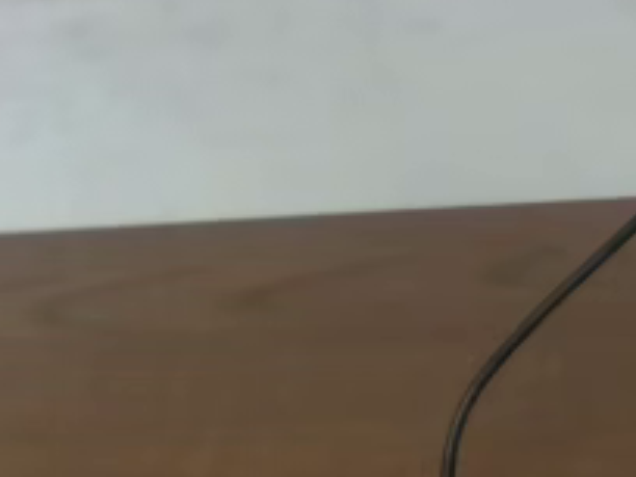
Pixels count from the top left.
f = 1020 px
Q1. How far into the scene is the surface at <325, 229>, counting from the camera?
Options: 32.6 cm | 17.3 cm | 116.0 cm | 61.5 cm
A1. 61.5 cm

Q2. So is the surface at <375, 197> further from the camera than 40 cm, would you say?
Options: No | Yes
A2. Yes

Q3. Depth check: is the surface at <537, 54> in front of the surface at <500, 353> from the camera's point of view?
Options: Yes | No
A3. No

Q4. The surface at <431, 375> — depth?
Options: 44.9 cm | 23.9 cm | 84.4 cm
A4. 44.9 cm

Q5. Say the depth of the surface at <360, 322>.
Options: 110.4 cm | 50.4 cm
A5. 50.4 cm

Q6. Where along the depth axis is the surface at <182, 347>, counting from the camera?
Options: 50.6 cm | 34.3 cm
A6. 50.6 cm

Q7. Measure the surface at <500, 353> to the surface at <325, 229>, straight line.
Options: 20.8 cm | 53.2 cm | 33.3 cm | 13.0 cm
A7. 20.8 cm

